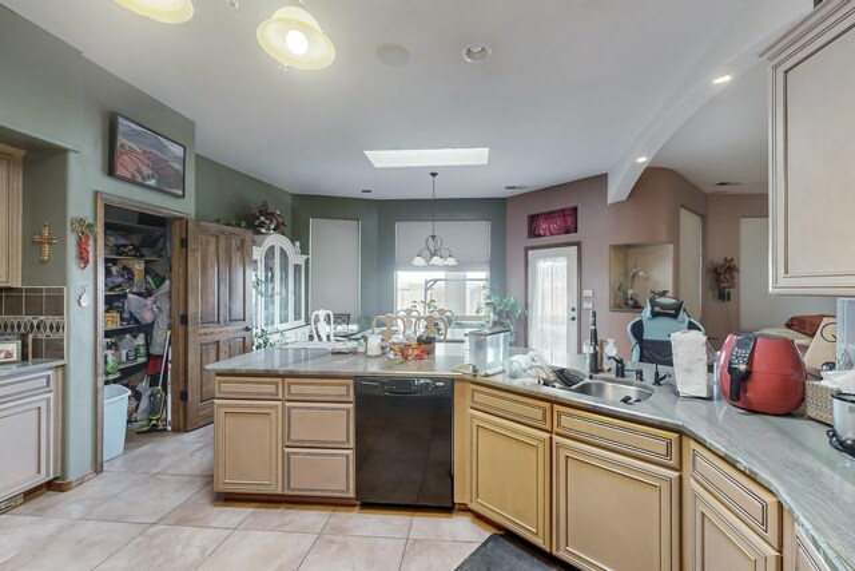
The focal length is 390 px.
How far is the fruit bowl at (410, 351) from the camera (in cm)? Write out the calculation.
Endpoints: (387, 346), (435, 345)
Actual size: about 33.4 cm
Size in the image = sqrt((435 - 387)^2 + (346 - 345)^2) = 48 px
Depth = focal length * actual size / size in the image = 390 * 33.4 / 48 = 271.4 cm
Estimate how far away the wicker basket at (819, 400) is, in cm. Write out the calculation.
Endpoints: (819, 380), (819, 422)
Actual size: about 15.3 cm
Size in the image = 422 - 380 = 42 px
Depth = focal length * actual size / size in the image = 390 * 15.3 / 42 = 142.1 cm
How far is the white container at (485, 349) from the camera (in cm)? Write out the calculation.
Endpoints: (488, 328), (488, 375)
Actual size: about 28.7 cm
Size in the image = 375 - 328 = 47 px
Depth = focal length * actual size / size in the image = 390 * 28.7 / 47 = 238.1 cm
